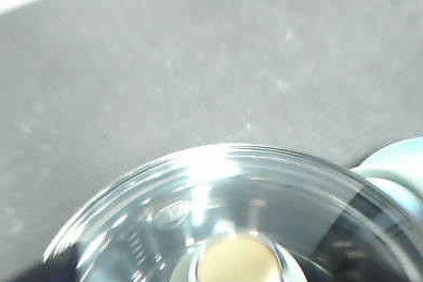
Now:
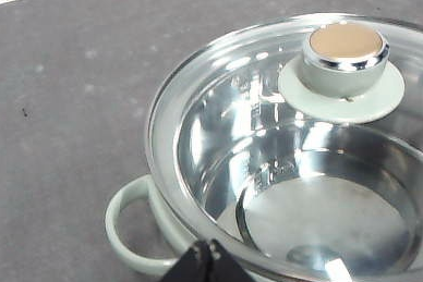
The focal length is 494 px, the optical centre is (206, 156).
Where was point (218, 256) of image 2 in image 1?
on the gripper
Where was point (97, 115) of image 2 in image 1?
out of view
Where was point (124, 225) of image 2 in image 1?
out of view
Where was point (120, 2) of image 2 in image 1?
out of view
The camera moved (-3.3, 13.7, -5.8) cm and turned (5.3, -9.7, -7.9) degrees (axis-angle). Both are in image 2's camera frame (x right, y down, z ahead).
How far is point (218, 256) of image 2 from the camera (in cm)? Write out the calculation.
In image 1: it moves with the camera, so can't triangulate
Depth ~ 11.8 cm
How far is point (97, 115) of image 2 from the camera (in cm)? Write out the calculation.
In image 1: out of view, so can't triangulate
Depth ~ 54.2 cm
